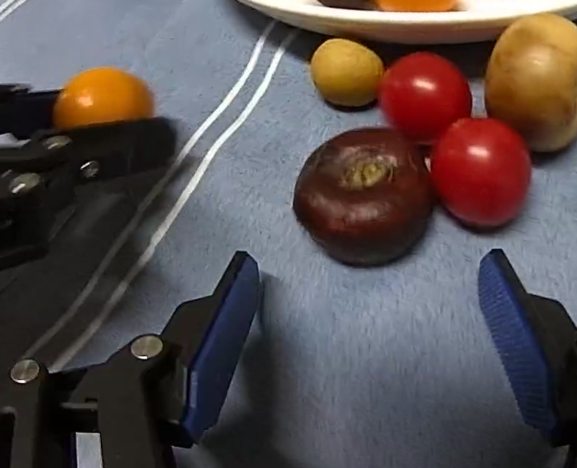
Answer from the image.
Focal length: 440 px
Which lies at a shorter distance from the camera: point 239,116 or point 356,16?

Point 356,16.

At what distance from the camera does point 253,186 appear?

0.16 m.

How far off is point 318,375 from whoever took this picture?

0.12 m.

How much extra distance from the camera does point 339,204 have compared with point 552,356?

0.05 m.

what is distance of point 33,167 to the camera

0.10 m.

